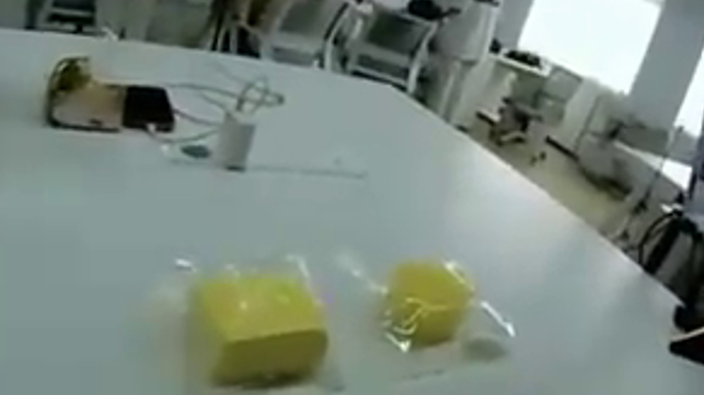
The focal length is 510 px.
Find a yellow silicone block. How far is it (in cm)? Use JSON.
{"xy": [257, 325], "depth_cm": 34.3}
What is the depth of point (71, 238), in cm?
41.8
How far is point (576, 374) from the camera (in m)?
0.462
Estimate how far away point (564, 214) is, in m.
0.900
